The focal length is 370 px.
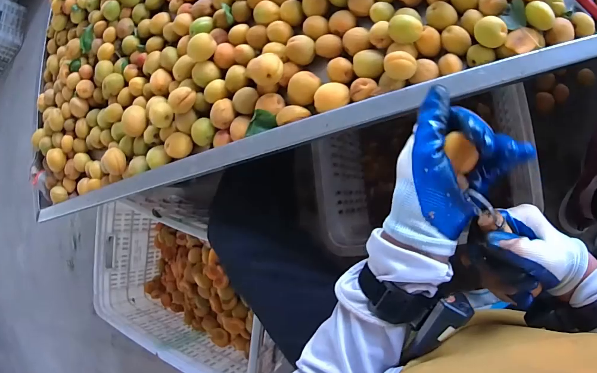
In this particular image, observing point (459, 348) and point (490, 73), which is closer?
point (459, 348)

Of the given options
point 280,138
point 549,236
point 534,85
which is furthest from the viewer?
point 534,85

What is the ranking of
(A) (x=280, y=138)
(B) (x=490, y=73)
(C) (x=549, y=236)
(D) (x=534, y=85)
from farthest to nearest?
(D) (x=534, y=85) → (A) (x=280, y=138) → (B) (x=490, y=73) → (C) (x=549, y=236)

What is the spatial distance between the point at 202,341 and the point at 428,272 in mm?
778

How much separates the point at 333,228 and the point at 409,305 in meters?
0.321

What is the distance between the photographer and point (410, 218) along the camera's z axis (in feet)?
0.985

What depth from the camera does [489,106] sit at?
2.312 ft

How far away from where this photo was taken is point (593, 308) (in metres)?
0.270

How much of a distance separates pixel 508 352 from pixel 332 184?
17.42 inches

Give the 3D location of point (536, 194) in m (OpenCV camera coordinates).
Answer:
(0.358, 0.023, 0.472)

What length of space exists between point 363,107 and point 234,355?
735mm

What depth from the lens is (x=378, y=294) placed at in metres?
0.318

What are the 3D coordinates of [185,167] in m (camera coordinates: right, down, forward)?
(-0.163, -0.024, 0.509)

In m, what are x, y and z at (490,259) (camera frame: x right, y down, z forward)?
(0.166, 0.069, 0.287)

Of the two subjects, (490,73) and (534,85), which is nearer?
(490,73)

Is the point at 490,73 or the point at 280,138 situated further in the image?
the point at 280,138

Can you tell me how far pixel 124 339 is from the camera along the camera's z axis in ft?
4.054

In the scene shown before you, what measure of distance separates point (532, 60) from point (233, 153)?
383 millimetres

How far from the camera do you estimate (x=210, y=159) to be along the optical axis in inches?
19.29

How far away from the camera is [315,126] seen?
0.430 metres

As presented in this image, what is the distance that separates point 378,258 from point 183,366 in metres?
0.674

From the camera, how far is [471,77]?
13.88 inches

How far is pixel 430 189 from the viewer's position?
0.291 metres
